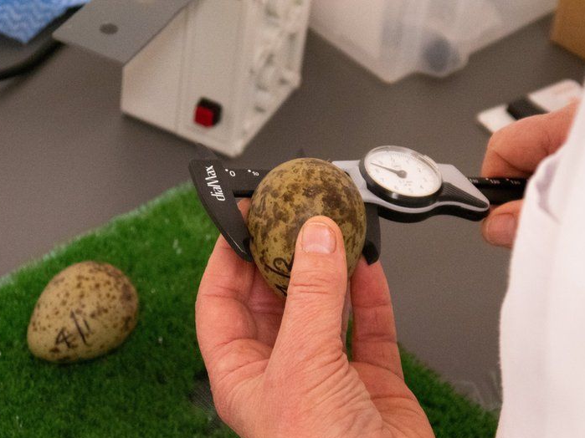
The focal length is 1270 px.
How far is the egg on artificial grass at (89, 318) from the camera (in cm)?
57.8
